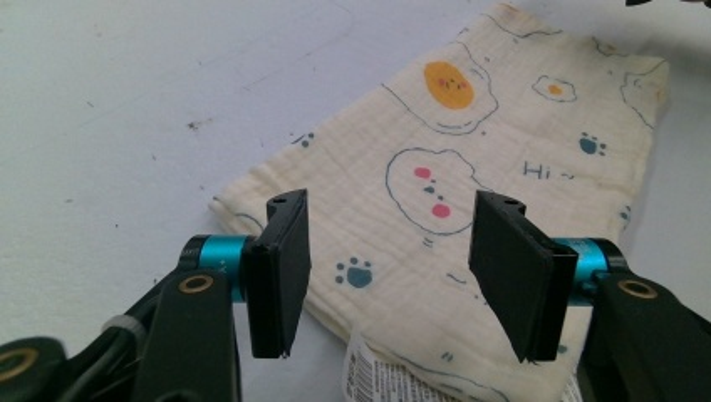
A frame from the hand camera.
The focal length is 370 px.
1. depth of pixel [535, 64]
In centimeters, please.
27.0 centimeters
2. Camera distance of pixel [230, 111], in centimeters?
20.2 centimeters
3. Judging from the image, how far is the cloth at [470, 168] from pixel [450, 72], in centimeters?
8.4 centimeters
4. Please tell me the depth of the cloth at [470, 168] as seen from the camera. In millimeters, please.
196 millimeters
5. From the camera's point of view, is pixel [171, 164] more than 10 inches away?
Nope
